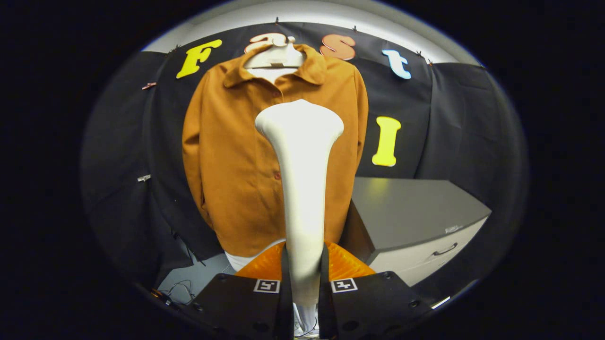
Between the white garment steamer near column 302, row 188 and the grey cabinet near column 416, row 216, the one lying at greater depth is the grey cabinet.
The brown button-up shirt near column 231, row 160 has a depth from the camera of 0.30 m.
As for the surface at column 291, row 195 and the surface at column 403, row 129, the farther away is the surface at column 403, row 129.
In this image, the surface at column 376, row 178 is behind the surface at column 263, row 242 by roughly 0.12 m.
